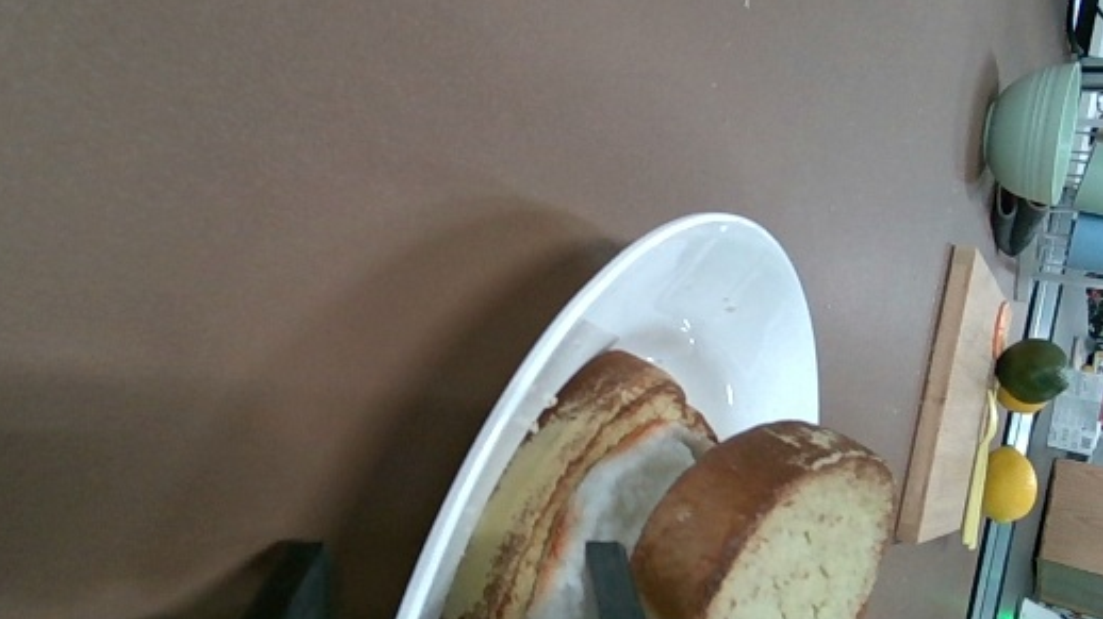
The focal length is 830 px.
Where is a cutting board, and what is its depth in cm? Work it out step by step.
Position in the image: (972, 328)
Edge pixels: (927, 539), (984, 260)
Size in the image = √((984 - 927)² + (539 - 260)²) = 285 px
Actual size ≈ 23.7 cm
Distance = focal length × actual size / size in the image = 830 × 23.7 / 285 = 69.0 cm
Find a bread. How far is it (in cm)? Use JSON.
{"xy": [620, 403], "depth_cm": 19.8}
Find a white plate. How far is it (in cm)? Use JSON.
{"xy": [701, 296], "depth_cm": 23.0}
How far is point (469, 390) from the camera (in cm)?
19.1
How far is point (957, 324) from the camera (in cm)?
64.5
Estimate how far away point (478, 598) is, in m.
0.18
